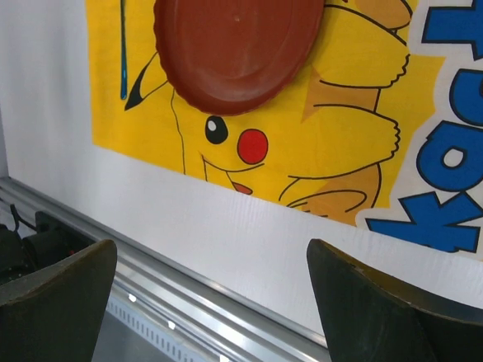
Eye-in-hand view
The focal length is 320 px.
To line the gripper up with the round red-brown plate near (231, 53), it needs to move 0.6 in right.
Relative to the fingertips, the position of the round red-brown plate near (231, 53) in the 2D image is higher.
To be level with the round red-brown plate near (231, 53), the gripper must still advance 8.5 in.
